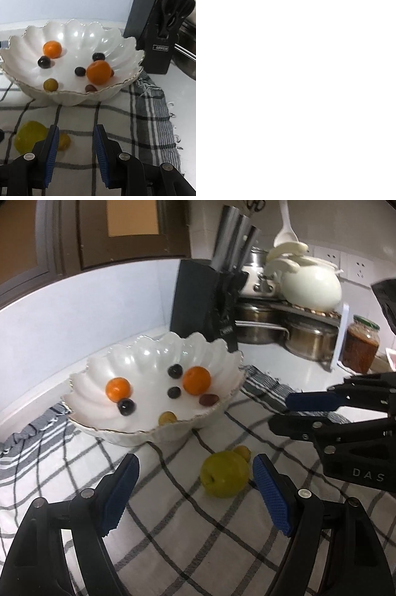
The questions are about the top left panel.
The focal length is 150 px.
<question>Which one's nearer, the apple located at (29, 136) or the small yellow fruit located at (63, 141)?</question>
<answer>The apple</answer>
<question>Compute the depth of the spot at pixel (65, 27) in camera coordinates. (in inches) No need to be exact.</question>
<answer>14in</answer>
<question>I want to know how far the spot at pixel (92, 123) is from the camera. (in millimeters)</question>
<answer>226mm</answer>
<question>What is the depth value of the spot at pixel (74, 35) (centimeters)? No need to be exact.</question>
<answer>36cm</answer>
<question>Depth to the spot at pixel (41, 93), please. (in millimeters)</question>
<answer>184mm</answer>
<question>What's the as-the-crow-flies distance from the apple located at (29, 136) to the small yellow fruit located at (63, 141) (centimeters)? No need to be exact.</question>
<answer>5cm</answer>
